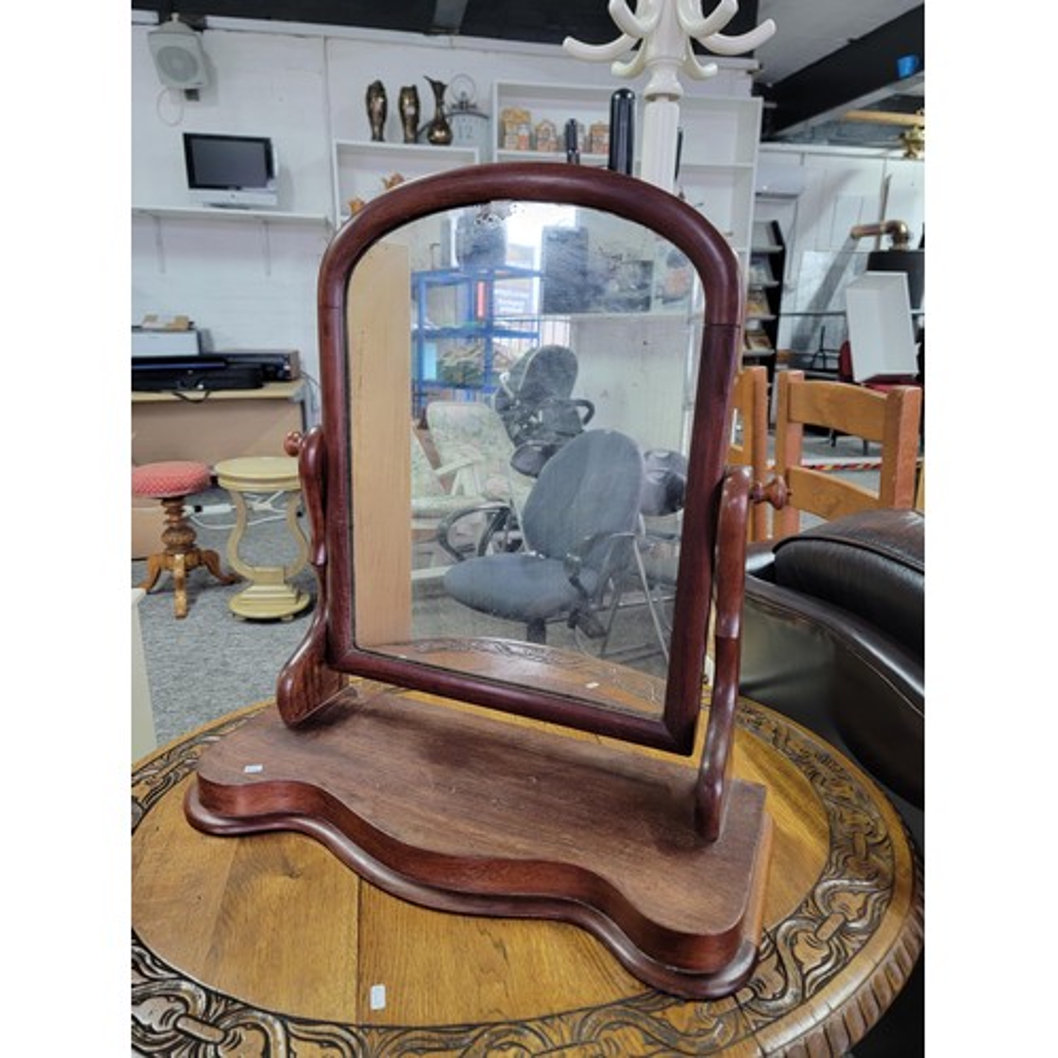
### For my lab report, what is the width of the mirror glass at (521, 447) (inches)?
Probably around 14.3 in.

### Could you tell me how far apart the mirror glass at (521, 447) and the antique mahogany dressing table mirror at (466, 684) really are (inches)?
Just about 10.4 in.

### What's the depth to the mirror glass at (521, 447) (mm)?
1117 mm.

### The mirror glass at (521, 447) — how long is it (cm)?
Around 52.4 cm, longest side.

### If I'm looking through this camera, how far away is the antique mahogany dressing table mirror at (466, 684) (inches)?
That's 44.0 in.

